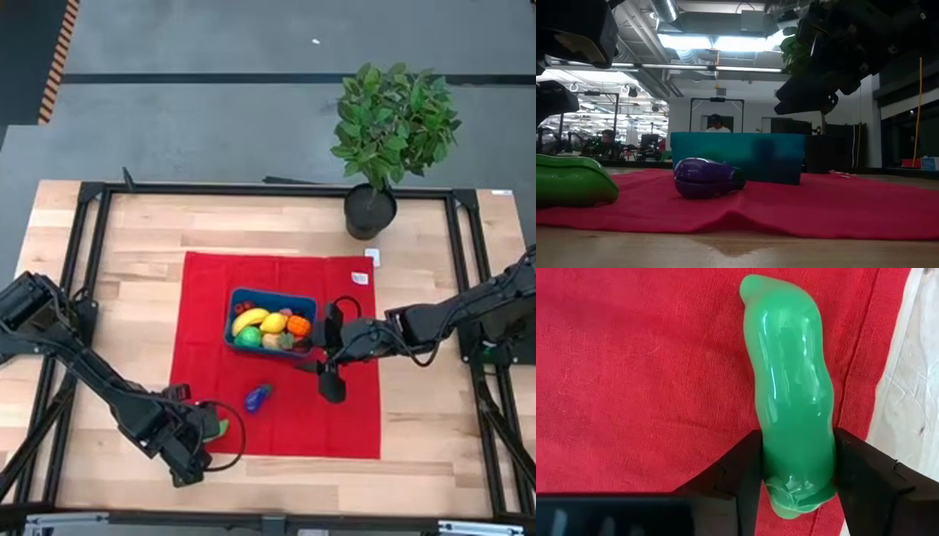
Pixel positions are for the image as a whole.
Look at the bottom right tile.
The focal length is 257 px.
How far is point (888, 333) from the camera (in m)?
0.101
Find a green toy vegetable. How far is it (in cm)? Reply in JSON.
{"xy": [787, 370], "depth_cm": 8.0}
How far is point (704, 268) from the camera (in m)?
0.095
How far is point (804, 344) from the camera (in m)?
0.080
